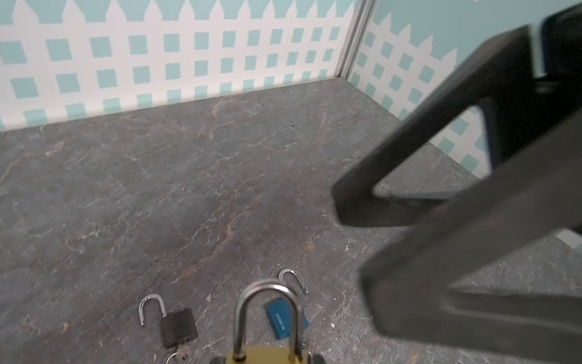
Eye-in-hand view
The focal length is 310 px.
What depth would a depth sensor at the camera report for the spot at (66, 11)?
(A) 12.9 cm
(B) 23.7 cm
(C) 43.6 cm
(C) 43.6 cm
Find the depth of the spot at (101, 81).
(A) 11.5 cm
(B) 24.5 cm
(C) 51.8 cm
(C) 51.8 cm
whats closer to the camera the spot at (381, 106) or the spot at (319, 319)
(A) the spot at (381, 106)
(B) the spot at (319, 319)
(B) the spot at (319, 319)
